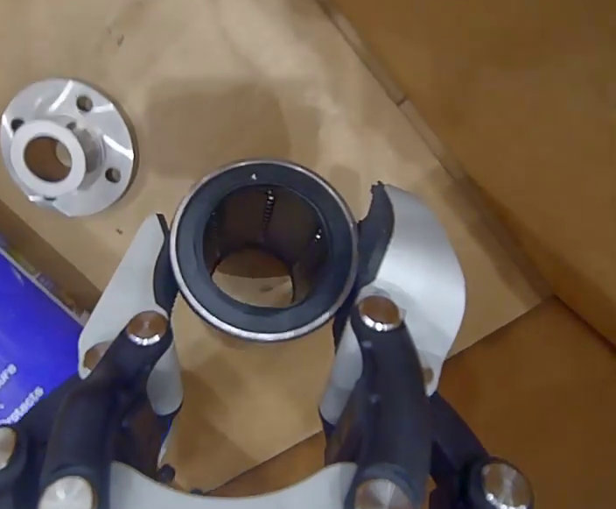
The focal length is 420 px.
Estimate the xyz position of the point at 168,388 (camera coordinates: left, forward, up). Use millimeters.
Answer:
(32, 92, -30)

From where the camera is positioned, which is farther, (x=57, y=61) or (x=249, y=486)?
(x=249, y=486)

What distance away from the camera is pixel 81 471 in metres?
0.062

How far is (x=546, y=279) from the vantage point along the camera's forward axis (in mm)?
192

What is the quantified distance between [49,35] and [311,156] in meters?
0.115

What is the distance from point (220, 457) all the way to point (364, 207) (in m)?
0.163

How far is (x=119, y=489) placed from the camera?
2.48 inches

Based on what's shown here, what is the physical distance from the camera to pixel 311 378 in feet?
0.701

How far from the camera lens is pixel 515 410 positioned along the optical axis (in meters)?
0.171

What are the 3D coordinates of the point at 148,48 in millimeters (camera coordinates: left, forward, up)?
(62, 148, 79)

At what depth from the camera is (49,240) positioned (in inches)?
6.97

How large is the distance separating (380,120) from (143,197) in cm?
10.4

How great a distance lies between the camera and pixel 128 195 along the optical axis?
0.562 feet

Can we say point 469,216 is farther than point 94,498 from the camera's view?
Yes

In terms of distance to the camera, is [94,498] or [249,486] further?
[249,486]

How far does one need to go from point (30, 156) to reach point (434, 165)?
0.526 ft

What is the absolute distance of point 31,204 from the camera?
0.170m
